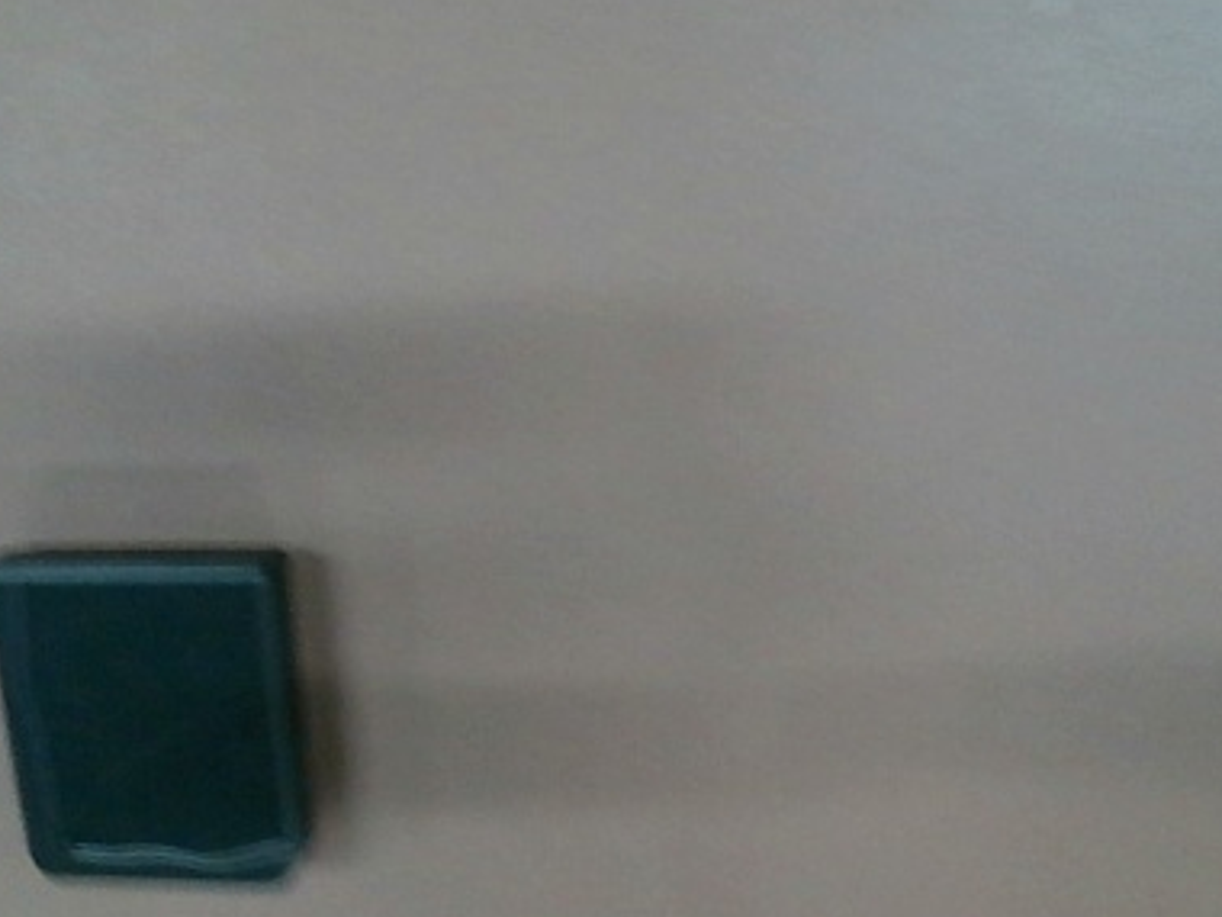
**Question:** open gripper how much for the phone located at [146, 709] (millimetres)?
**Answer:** 71

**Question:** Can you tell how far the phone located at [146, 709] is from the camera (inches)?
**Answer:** 11.3

